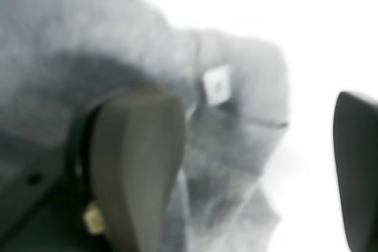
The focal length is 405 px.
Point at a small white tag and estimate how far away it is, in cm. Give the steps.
Location: (217, 83)
Edge pixels: (214, 67), (222, 103)
Apparent size = √((222 - 214)² + (103 - 67)²) = 37 px
Actual size ≈ 1.6 cm
Depth = focal length · actual size / apparent size = 405 · 1.6 / 37 = 17.5 cm
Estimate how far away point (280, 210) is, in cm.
22.5
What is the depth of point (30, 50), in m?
0.148
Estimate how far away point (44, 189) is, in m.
0.078
